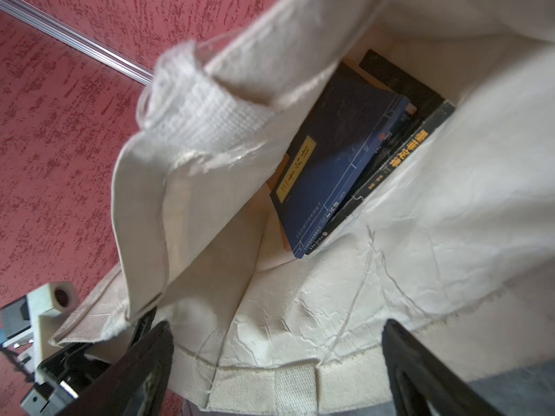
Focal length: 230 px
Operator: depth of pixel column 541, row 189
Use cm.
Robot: 12.4
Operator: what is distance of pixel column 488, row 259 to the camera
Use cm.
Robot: 13.7
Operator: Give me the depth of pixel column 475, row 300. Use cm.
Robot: 14.0
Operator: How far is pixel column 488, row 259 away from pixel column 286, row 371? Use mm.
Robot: 187
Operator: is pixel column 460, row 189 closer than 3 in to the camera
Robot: nope
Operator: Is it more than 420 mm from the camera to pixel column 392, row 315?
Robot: nope
